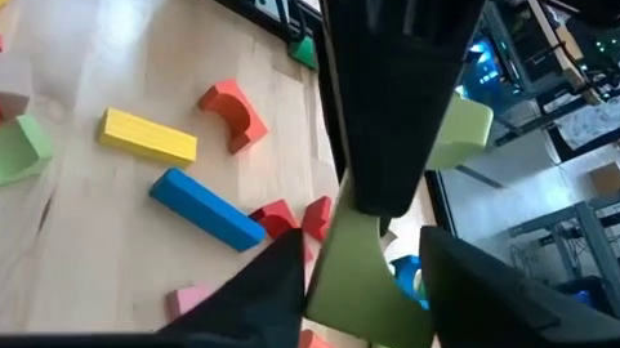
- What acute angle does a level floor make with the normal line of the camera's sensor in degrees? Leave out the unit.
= 39
